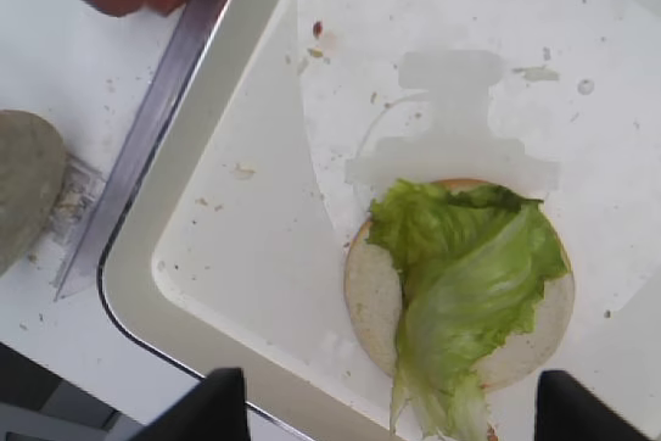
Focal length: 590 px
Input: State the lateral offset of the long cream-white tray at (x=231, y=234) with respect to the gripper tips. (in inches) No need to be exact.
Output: 3 inches left
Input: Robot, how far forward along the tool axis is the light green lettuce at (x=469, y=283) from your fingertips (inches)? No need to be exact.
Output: Around 4 inches
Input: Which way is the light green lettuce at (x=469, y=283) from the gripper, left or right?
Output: Right
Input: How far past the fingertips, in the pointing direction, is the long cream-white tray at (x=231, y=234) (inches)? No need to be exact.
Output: Around 6 inches
